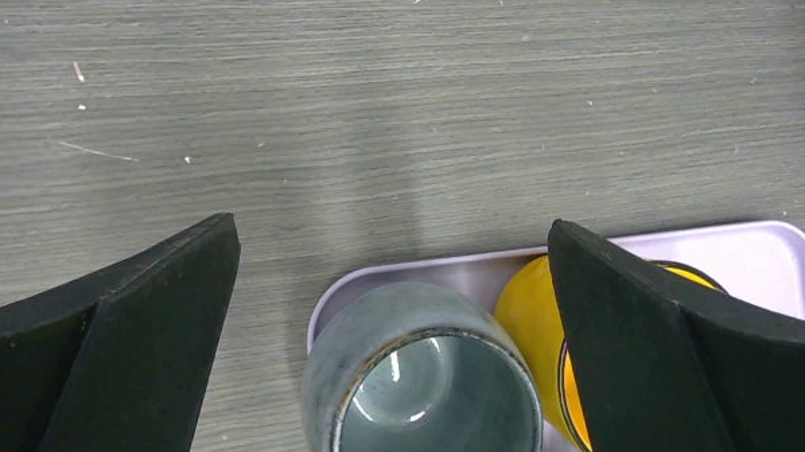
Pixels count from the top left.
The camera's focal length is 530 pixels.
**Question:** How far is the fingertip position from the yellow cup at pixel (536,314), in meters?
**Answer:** 0.113 meters

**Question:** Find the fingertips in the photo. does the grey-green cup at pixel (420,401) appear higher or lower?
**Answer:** lower

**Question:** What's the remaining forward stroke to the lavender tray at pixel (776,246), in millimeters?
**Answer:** 86 millimeters

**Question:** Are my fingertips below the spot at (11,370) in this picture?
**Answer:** no

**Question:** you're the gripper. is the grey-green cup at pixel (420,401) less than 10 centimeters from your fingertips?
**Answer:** no

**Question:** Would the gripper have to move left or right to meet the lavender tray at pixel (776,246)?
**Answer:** right

